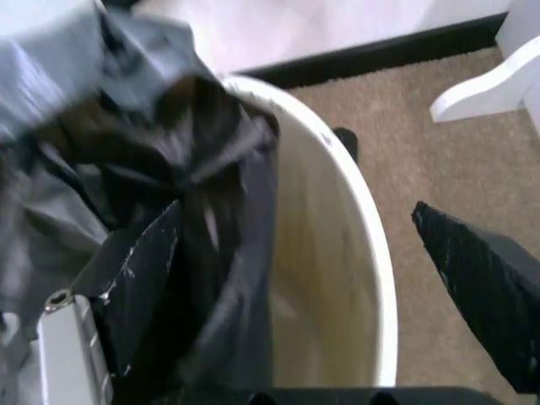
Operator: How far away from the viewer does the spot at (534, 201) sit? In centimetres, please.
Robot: 42.1
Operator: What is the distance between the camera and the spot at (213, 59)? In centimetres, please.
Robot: 50.2
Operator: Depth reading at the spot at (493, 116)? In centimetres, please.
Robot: 47.6
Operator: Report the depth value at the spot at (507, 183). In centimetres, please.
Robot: 43.6
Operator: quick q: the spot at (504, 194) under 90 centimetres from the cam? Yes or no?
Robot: Yes.
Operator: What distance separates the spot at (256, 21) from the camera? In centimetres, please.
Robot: 45.4
